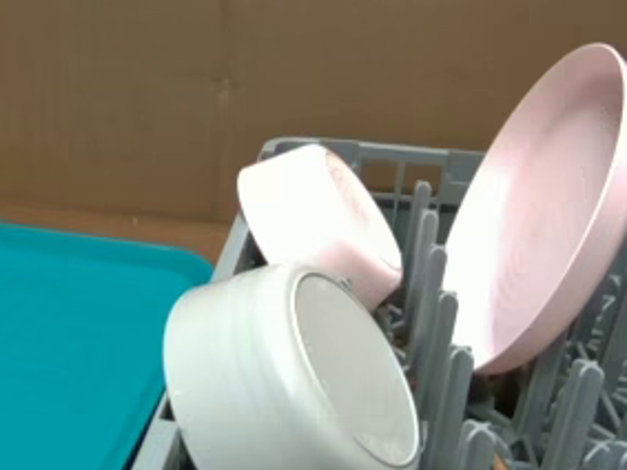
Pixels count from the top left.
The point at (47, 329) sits 46.0cm from the camera.
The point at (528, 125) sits 45.9cm from the camera.
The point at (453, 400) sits 32.8cm from the camera.
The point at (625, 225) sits 31.3cm from the camera.
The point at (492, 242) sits 45.6cm from the camera.
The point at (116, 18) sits 59.3cm from the camera.
